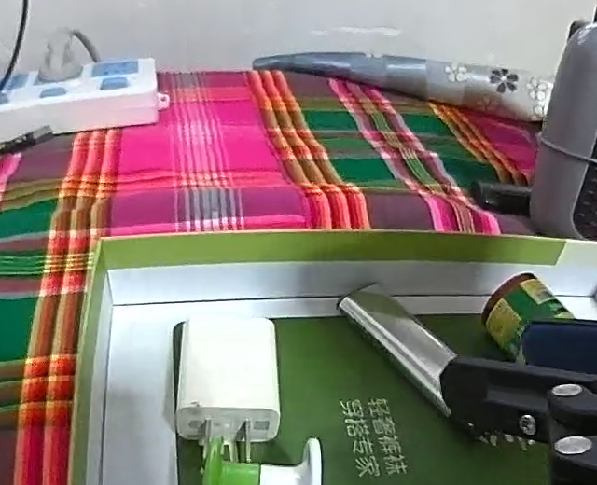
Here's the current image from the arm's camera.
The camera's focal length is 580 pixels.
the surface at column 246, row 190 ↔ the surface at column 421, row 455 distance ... 17.0 cm
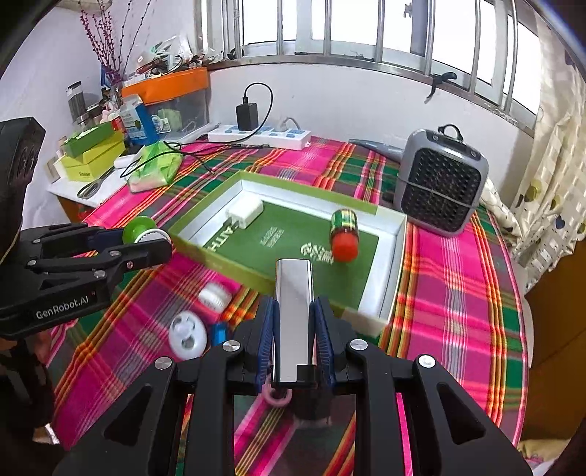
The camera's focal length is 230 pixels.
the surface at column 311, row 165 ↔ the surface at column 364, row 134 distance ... 29.0 cm
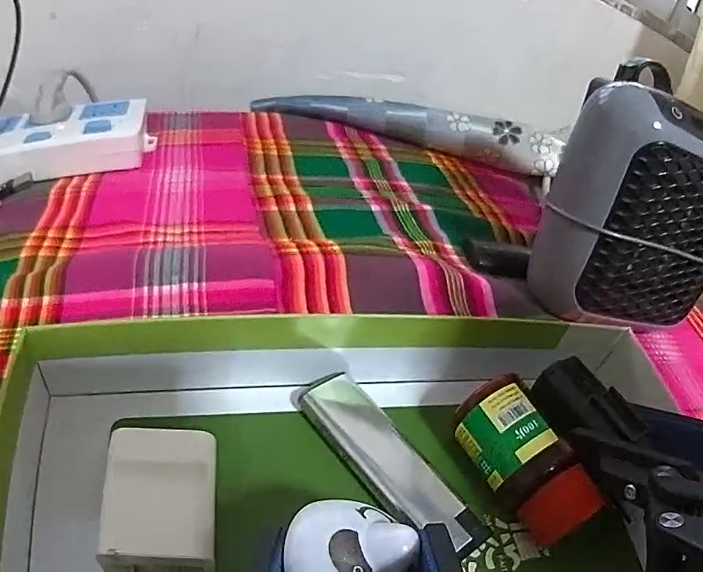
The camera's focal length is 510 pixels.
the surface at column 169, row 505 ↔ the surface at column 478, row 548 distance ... 9.9 cm
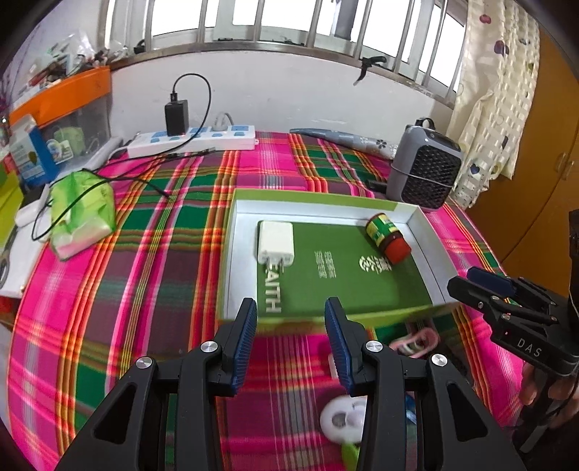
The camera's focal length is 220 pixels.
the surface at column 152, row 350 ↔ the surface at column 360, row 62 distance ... 73.2 cm
